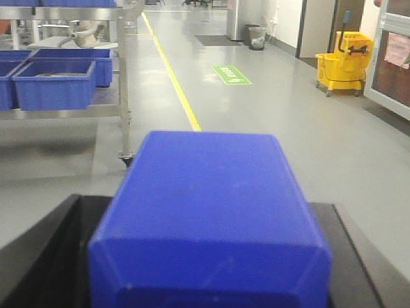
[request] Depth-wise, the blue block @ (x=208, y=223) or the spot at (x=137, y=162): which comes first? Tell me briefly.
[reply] It looks like the blue block @ (x=208, y=223) is nearer.
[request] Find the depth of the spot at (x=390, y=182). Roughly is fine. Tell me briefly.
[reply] 90 in from the camera.
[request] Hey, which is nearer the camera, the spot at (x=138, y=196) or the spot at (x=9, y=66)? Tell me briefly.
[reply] It looks like the spot at (x=138, y=196) is nearer.
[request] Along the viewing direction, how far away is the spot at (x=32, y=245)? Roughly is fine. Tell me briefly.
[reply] 3 in from the camera.
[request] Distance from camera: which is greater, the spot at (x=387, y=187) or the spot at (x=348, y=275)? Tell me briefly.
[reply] Farther: the spot at (x=387, y=187)
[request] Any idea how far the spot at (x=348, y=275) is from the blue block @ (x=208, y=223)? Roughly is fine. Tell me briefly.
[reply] Somewhere around 1 in.
